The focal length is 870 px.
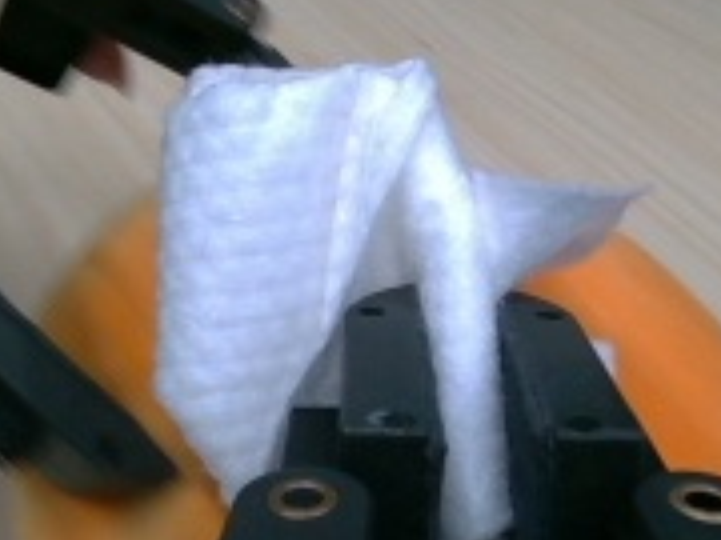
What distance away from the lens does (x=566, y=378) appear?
83 millimetres

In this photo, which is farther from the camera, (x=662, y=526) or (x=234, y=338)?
(x=234, y=338)

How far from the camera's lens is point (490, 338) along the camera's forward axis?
9.5cm

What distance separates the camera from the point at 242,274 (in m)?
0.104

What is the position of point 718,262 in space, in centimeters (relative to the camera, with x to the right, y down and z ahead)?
(13.3, -0.3, 32.2)

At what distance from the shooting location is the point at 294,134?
0.113 m

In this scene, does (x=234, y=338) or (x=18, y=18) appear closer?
(x=234, y=338)

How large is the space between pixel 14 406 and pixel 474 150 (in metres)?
0.256

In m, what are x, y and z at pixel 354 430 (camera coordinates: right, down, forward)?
(0.000, 0.013, 0.071)

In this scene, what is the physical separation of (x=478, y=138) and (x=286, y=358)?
27.0cm

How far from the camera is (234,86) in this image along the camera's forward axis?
0.116 meters

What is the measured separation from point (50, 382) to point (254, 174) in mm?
44

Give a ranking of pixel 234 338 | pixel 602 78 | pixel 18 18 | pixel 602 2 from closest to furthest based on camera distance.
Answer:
pixel 234 338 < pixel 18 18 < pixel 602 78 < pixel 602 2

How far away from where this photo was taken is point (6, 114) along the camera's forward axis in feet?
1.051

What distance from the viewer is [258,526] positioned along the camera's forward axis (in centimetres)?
6.4

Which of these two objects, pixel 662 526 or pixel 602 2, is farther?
pixel 602 2

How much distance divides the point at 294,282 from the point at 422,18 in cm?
35.4

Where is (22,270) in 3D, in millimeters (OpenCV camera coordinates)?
(-102, 0, 264)

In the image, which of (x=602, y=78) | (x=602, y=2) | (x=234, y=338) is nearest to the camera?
(x=234, y=338)

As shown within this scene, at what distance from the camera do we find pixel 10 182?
0.293 meters

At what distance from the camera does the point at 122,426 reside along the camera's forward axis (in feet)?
0.395

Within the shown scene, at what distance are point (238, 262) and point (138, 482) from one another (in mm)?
33
